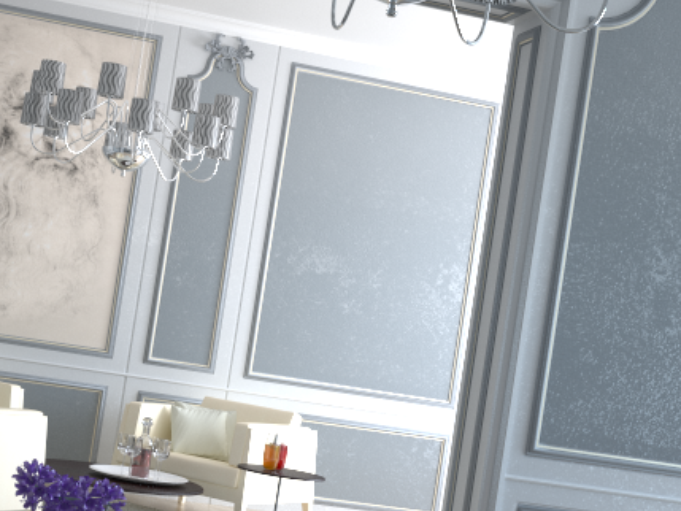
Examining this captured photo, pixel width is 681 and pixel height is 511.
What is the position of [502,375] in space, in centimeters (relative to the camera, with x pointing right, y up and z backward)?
(52, -39, -458)

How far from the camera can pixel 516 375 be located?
4570 millimetres

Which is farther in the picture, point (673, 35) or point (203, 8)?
point (203, 8)

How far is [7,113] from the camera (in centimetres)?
770

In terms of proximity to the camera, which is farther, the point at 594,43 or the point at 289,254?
the point at 289,254

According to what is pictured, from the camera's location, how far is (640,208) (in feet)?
15.5

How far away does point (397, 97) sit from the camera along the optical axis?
8.33 meters

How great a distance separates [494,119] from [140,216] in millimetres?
2207

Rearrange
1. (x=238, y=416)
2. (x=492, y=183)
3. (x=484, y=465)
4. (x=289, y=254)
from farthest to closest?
(x=289, y=254) → (x=238, y=416) → (x=492, y=183) → (x=484, y=465)

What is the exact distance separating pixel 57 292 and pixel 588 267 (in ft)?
12.8

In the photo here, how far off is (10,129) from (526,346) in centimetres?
406

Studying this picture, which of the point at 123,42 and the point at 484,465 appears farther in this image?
the point at 123,42

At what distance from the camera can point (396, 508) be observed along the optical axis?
8275mm

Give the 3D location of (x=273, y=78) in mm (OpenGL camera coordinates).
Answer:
(-386, 1019, -8130)

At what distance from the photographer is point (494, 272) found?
475 cm

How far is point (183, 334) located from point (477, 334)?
3.44 metres

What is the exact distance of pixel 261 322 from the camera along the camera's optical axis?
808cm

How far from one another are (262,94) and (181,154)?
1.37 meters

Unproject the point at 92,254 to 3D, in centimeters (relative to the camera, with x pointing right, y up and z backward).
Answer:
(-139, 0, -782)

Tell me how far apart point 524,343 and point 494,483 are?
46 cm

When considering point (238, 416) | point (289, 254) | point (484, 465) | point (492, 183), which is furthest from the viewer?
point (289, 254)

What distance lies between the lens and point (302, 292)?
8150mm

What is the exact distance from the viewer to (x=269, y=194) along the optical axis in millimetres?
8107
